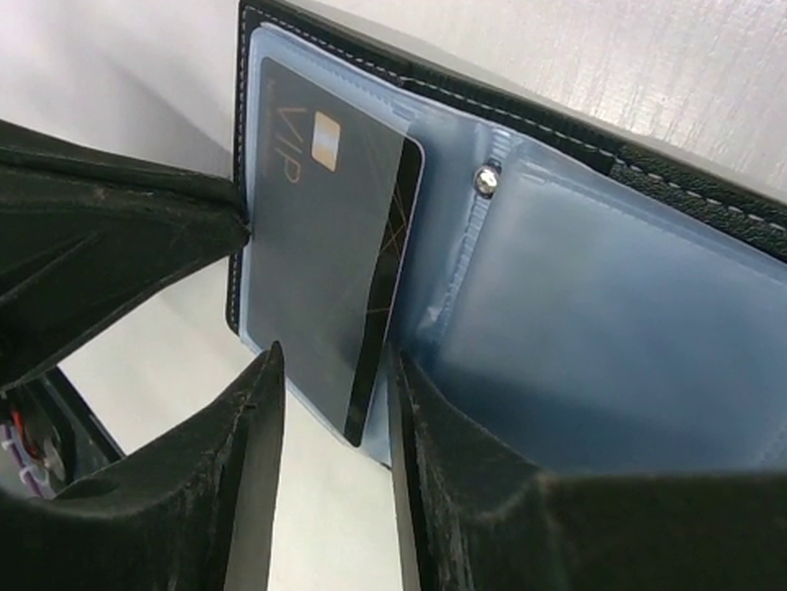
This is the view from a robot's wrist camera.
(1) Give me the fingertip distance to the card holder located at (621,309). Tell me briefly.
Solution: From the end effector fingertips to the card holder located at (621,309) it is 0.067m.
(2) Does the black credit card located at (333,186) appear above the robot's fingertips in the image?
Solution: Yes.
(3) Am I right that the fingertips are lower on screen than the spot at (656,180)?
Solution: Yes.
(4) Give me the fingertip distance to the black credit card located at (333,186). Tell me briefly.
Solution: From the end effector fingertips to the black credit card located at (333,186) it is 0.041m.
